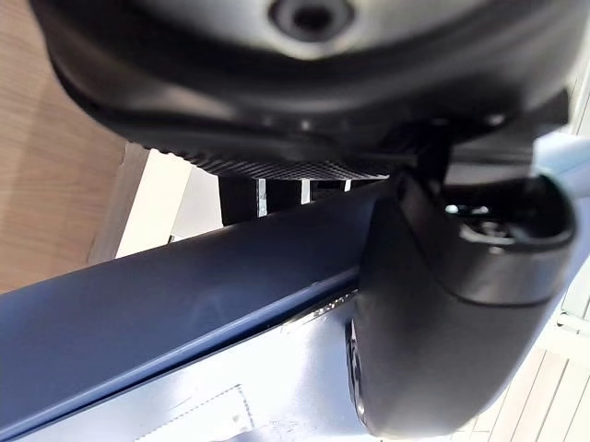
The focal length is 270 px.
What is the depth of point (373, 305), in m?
0.07
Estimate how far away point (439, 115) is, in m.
0.05
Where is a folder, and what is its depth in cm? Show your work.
Position in the image: (165, 304)
Endpoints: (164, 245), (203, 356)
Size in pixels = √((203 − 164)² + (356 − 245)²) = 118 px
Real size ≈ 3.7 cm
Depth = focal length × real size ÷ size in pixels = 270 × 3.7 ÷ 118 = 8.5 cm
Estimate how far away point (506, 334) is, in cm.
4.8
